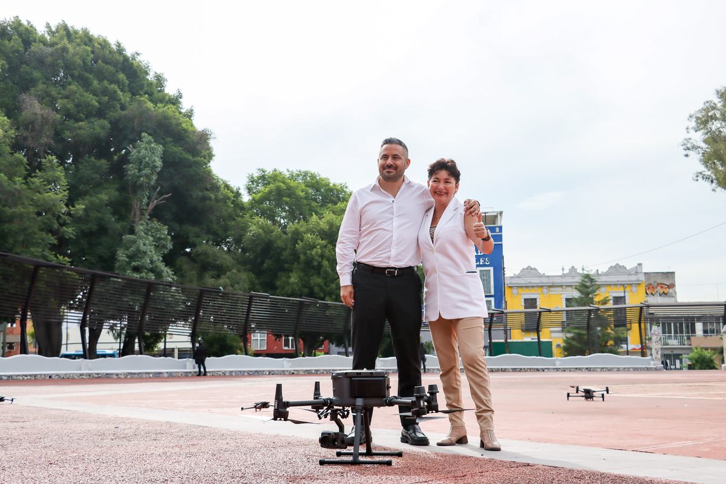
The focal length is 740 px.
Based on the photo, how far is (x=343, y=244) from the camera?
15.9 ft

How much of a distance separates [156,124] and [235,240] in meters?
8.24

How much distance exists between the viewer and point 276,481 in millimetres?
3158

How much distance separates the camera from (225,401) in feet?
33.1

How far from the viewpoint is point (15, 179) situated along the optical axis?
1053 inches

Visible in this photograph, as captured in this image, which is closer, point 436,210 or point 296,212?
point 436,210

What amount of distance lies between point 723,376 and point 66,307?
19739 millimetres

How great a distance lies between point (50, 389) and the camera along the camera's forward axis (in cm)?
1422

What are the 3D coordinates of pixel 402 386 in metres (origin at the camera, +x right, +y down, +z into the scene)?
(0.25, 0.93, 4.75)

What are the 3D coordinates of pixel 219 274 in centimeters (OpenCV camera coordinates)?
(-682, 157, 3531)

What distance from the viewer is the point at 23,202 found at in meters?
26.0

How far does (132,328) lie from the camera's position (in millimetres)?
24266

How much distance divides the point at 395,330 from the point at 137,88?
35103mm

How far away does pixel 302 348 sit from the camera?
63.7m

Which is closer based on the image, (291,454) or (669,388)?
(291,454)

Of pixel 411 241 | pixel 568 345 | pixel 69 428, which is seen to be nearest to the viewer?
pixel 411 241

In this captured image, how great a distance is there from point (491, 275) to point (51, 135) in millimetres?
40671

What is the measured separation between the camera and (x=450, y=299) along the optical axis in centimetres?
476

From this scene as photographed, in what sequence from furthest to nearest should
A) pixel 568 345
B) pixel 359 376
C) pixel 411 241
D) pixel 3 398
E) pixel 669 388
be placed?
pixel 568 345
pixel 669 388
pixel 3 398
pixel 411 241
pixel 359 376

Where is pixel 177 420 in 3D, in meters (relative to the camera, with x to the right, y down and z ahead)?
(-1.60, 1.54, 6.41)

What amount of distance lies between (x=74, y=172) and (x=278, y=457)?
3073 centimetres

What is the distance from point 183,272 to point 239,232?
591 cm

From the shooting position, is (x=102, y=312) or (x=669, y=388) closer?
(x=669, y=388)
